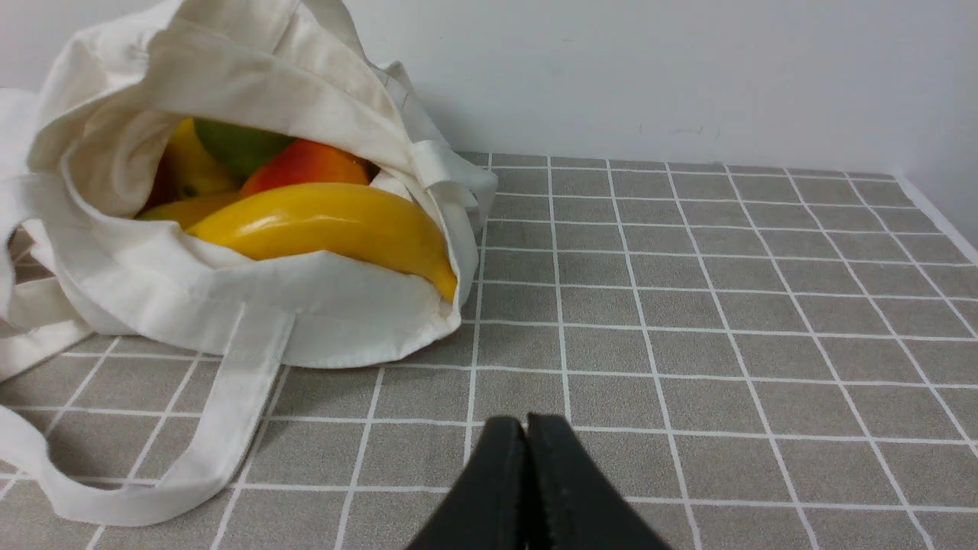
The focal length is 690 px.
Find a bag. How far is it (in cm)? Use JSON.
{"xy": [235, 62], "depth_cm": 36.7}
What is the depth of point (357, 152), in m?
0.393
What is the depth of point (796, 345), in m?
0.404
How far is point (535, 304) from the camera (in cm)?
43.1
